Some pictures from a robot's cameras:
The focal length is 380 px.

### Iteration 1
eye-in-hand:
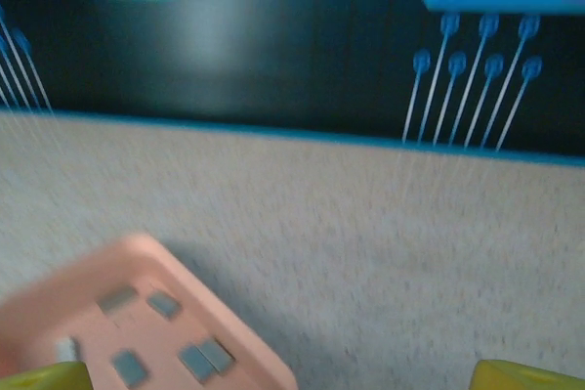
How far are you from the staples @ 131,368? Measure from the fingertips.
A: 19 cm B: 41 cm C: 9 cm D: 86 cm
A


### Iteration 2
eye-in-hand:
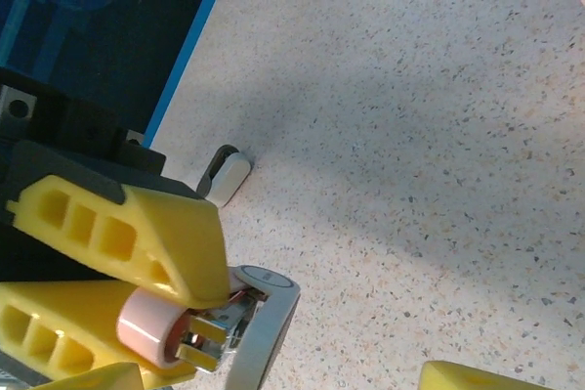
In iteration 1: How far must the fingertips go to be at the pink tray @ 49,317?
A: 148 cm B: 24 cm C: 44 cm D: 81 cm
B


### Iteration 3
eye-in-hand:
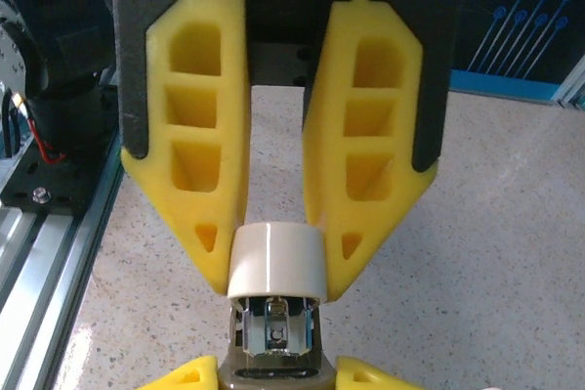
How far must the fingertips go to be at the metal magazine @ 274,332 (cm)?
2 cm

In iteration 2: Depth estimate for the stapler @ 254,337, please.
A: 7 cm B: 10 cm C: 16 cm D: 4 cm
B


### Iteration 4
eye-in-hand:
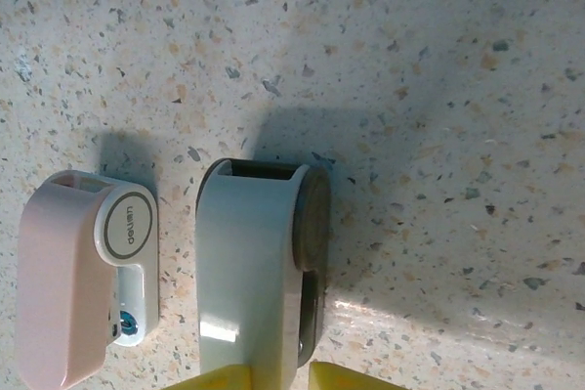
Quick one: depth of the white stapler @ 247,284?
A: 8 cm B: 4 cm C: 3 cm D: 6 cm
A

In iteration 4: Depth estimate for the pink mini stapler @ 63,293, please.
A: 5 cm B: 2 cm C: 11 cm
C

